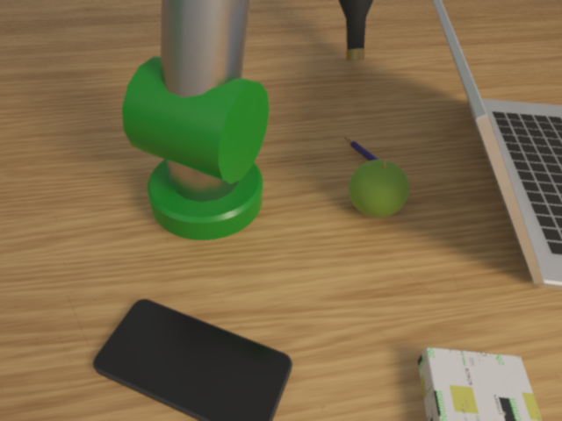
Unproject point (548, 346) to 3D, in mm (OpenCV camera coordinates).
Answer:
(232, 119, 383)

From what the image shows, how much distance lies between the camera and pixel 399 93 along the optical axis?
2.227 feet

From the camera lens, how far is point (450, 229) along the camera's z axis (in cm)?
47.7

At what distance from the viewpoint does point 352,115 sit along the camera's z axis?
630 mm

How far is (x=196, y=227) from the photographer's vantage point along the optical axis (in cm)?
43.0

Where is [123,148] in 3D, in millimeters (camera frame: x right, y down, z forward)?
(-208, -82, 554)

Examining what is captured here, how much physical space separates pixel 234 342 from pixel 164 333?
0.061 meters

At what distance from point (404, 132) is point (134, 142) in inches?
14.69

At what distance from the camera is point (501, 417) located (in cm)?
31.3

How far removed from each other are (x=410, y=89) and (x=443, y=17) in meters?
0.265

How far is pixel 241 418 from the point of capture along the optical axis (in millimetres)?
318

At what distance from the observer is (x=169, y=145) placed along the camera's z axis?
38.1 centimetres

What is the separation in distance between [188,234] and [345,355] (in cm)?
19.4

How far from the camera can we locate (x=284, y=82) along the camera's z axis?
690 millimetres

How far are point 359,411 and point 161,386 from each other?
0.512ft

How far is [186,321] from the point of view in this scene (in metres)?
0.372

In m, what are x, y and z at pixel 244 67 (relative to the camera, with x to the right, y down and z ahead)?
(-0.063, -0.244, 0.723)
